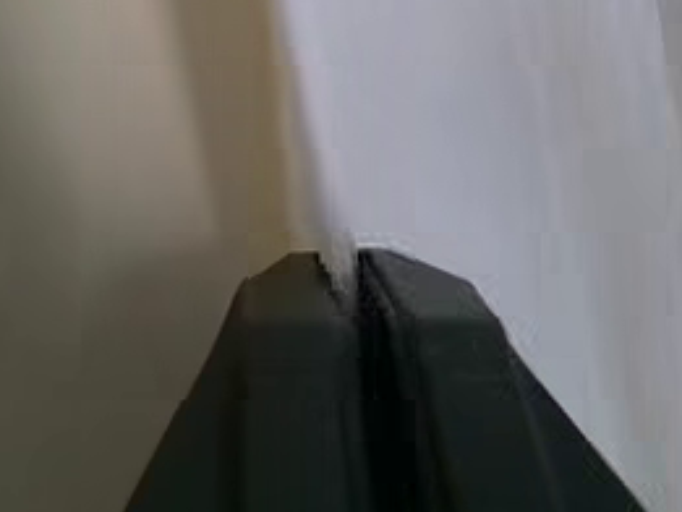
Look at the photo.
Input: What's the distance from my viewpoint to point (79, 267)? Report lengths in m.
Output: roughly 0.100 m
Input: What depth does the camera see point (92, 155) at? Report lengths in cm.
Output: roughly 10.4 cm
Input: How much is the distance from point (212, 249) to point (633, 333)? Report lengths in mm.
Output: roughly 70 mm
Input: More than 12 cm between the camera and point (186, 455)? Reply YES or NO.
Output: NO
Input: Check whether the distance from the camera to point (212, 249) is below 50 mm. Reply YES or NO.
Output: NO
